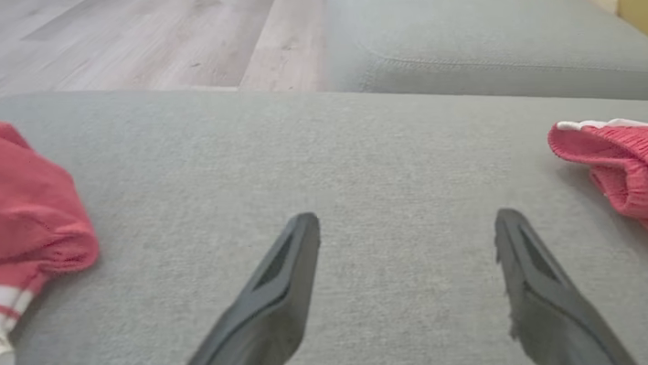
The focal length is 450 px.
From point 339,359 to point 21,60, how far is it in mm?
1602

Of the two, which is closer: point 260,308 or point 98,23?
point 260,308

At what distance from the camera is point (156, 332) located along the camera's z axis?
0.207m

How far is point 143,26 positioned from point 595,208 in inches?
69.72

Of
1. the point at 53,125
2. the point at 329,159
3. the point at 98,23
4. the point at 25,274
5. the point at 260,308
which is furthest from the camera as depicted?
the point at 98,23

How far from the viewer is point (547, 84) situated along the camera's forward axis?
59.9 centimetres

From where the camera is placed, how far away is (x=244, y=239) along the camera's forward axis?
24.9 centimetres

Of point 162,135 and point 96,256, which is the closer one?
point 96,256

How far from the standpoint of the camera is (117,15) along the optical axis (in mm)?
1817

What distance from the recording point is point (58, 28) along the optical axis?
1690 mm

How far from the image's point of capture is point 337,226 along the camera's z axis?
25.4 cm

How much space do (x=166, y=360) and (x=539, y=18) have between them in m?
0.729

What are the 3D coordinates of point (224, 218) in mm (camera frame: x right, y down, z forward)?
(-54, 20, 264)

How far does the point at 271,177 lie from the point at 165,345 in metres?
0.122

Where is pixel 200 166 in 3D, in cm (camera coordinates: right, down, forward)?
(-7.8, -1.1, 30.9)

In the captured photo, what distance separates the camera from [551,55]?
606mm

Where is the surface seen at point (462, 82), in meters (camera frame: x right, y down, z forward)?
(0.191, -0.139, 0.599)

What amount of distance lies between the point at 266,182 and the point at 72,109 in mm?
202

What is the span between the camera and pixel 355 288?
8.64 inches

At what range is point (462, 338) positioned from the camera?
0.634ft

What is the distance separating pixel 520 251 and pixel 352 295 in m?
0.139

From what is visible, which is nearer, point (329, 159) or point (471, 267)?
point (471, 267)

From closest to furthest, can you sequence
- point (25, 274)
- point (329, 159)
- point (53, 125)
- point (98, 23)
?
point (25, 274) < point (329, 159) < point (53, 125) < point (98, 23)
